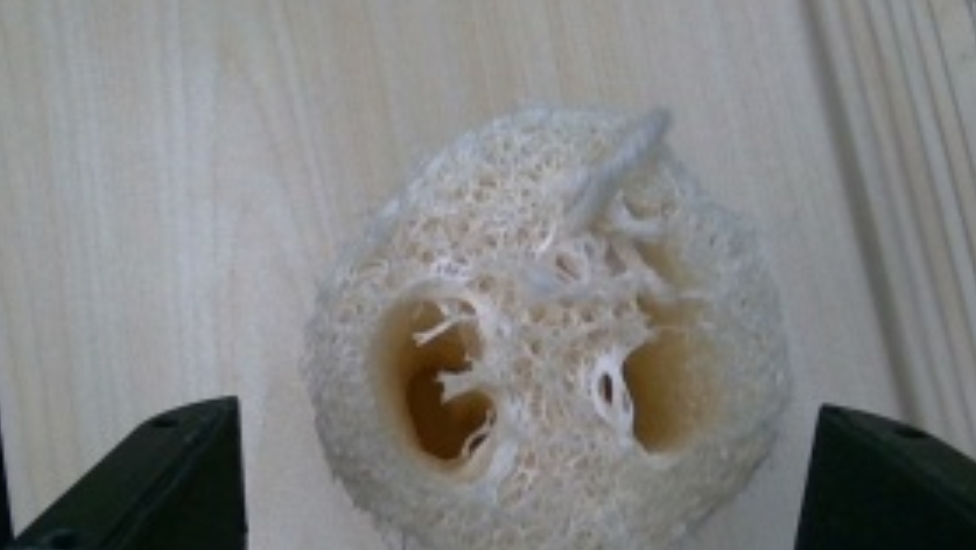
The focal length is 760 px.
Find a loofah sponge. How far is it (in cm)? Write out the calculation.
Location: (543, 341)
Endpoints: (350, 496), (735, 216)
Span in the image = sqrt((735 - 350)^2 + (496 - 216)^2) = 476 px
Real span: about 6.2 cm
Depth = focal length * real span / span in the image = 760 * 6.2 / 476 = 9.9 cm
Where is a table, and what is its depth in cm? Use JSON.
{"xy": [145, 176], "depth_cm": 18.7}
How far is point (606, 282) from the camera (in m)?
0.097
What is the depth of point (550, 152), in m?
0.097
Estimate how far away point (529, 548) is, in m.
0.100
